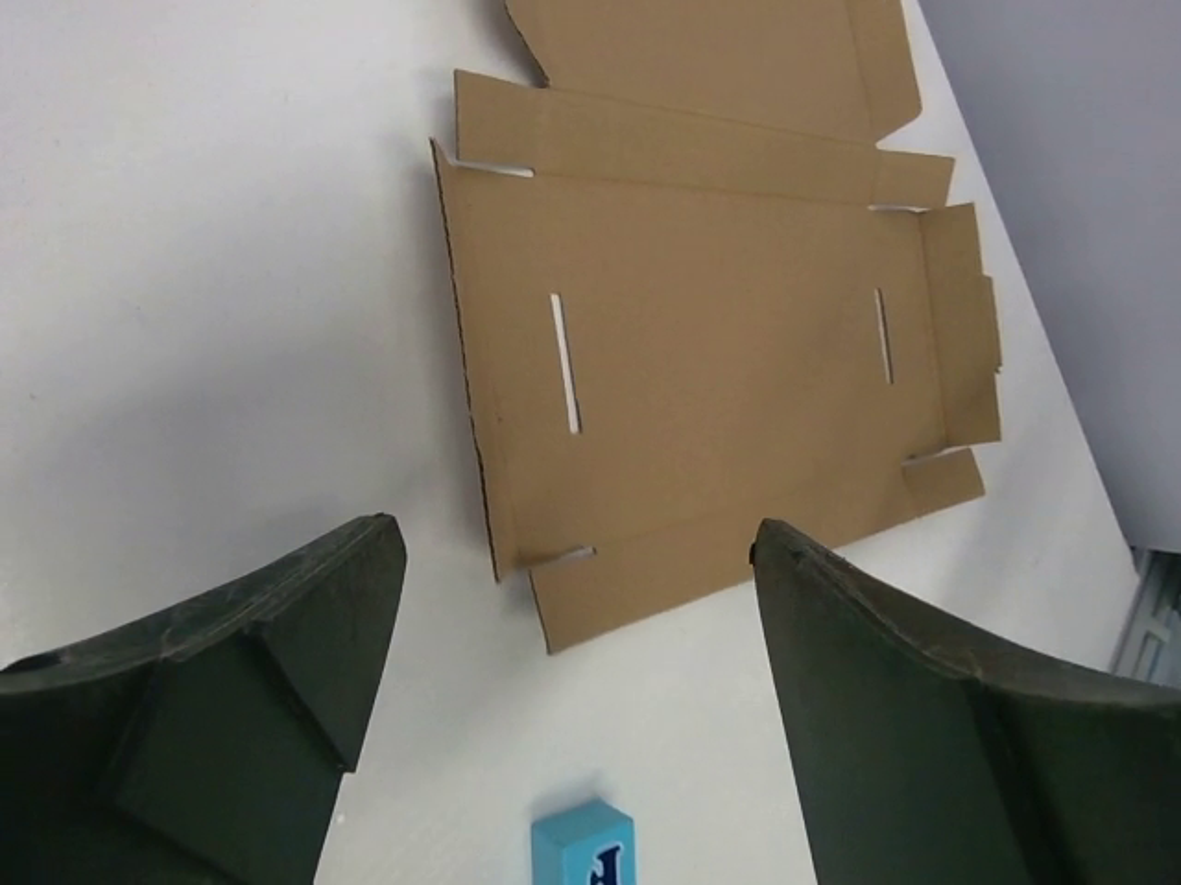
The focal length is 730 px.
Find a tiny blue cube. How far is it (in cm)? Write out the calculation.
Position in the image: (584, 847)
Endpoints: (532, 842), (633, 842)
Apparent size = 633 - 532 = 101 px
Actual size: about 3.3 cm
Distance = focal length * actual size / apparent size = 730 * 3.3 / 101 = 23.9 cm
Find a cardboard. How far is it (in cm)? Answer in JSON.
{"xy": [777, 349], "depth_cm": 31.5}
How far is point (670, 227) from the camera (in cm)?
28.3
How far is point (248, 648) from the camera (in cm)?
9.1
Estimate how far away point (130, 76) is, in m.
0.180
